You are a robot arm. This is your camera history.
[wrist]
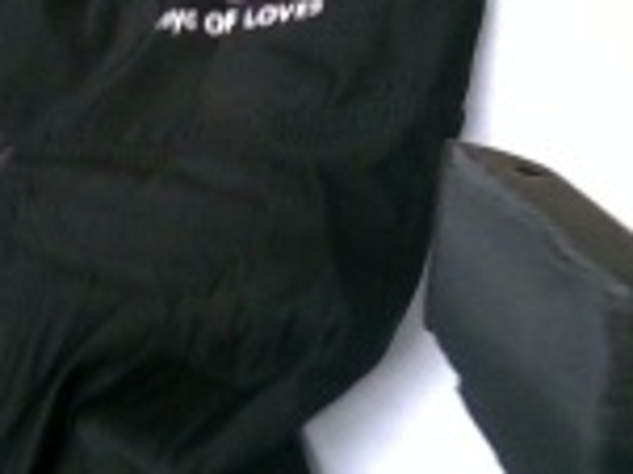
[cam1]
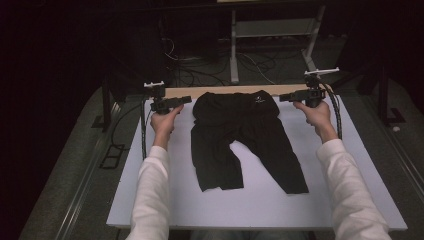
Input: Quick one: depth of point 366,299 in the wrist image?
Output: Estimated at 17.7 cm.
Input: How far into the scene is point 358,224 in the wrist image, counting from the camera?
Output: Its depth is about 18.2 cm.
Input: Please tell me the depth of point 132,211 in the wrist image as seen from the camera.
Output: Maybe 19.2 cm.
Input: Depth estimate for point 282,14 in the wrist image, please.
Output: 22.0 cm.
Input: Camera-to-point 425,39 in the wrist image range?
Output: It's about 20.2 cm away.
